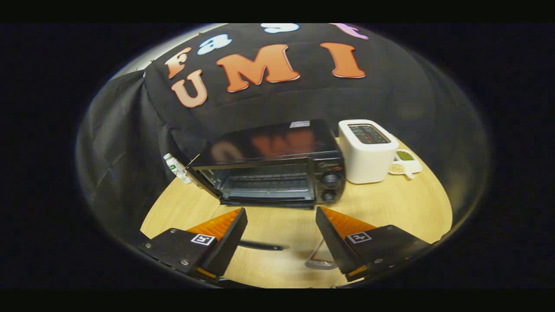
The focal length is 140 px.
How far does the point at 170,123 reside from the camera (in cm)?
84.0

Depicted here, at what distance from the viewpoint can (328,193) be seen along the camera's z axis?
0.28 meters

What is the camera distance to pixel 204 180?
355 millimetres

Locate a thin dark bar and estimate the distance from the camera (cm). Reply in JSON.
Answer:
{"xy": [260, 246], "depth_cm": 27.3}

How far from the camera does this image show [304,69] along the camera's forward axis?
51.6 centimetres

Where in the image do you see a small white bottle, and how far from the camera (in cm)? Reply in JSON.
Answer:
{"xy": [177, 167], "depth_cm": 55.2}

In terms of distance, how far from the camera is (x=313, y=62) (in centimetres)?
47.9

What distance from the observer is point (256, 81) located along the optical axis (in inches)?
23.37

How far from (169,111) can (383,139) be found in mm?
1259

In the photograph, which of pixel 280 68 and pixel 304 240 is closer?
pixel 304 240

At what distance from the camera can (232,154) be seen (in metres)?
0.31

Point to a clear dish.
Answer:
(320,256)

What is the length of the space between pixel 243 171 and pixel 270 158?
9.16 inches

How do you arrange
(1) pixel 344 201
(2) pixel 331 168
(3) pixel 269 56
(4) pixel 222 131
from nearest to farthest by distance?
1. (2) pixel 331 168
2. (1) pixel 344 201
3. (3) pixel 269 56
4. (4) pixel 222 131

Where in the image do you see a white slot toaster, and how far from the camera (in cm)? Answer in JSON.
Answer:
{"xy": [367, 151], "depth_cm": 27.6}

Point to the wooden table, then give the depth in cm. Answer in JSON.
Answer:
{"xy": [390, 203], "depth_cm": 27.6}

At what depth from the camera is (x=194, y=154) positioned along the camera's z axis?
106.8cm

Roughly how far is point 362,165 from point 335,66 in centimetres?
54.1

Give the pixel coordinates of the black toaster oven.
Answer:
(277, 173)

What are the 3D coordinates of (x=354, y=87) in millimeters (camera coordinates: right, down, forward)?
(356, -414, 533)

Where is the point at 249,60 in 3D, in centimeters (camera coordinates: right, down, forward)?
(-15.3, -56.2, 50.1)

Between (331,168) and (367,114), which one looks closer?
(331,168)

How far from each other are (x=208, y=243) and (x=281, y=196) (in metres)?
0.31
